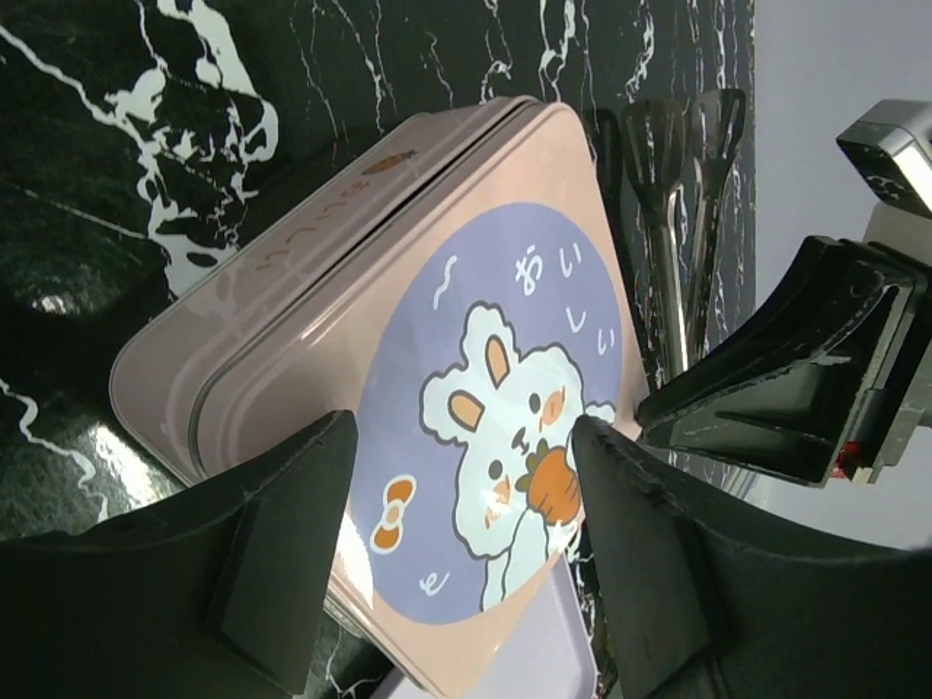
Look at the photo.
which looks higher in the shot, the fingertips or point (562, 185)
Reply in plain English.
Point (562, 185) is higher in the shot.
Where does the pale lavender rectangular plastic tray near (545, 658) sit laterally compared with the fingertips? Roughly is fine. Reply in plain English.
Relative to the jaws, the side-to-side position of the pale lavender rectangular plastic tray near (545, 658) is 56 millimetres to the right.
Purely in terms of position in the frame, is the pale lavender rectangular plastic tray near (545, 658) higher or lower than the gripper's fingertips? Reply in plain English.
The pale lavender rectangular plastic tray near (545, 658) is lower in the frame.
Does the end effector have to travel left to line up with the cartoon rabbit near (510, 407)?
no
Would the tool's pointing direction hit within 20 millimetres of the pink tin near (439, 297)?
yes
